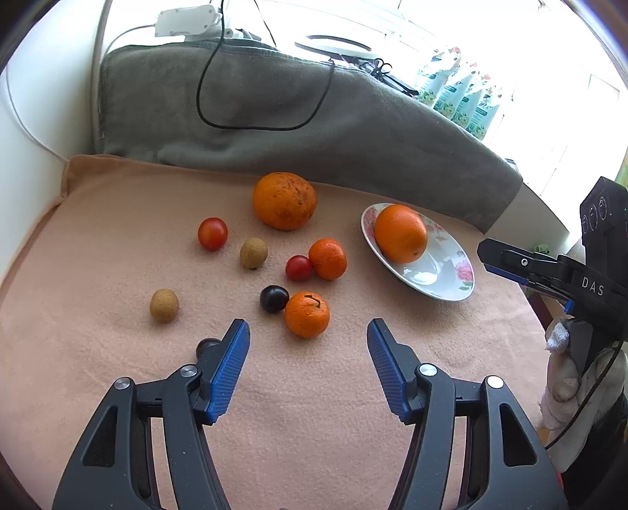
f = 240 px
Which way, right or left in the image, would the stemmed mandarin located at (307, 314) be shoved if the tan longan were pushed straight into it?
right
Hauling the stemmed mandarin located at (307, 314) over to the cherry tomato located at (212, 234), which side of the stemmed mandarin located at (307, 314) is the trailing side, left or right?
right
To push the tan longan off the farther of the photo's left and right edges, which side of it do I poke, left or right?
left
